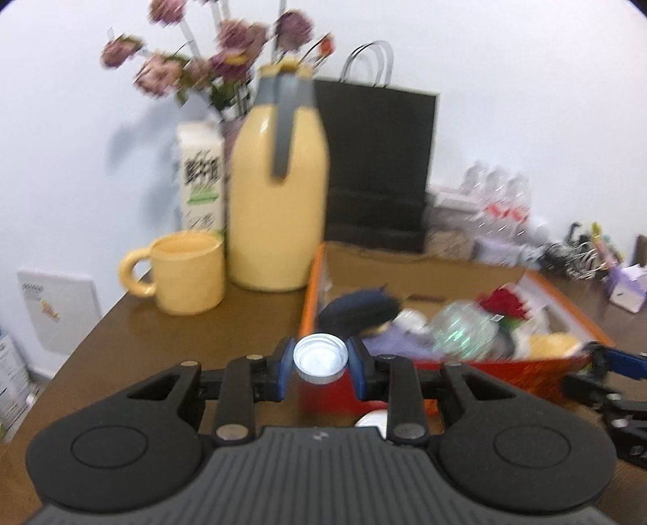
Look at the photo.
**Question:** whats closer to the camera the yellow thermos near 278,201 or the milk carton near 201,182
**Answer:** the yellow thermos

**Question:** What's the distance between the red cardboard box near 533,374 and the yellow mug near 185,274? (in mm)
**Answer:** 367 mm

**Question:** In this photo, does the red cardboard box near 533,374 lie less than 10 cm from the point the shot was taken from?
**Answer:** nope

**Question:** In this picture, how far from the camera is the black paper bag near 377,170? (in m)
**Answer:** 0.503 m

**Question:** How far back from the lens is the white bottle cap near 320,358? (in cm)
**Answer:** 13.5 cm

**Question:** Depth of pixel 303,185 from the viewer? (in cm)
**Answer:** 37.3 cm

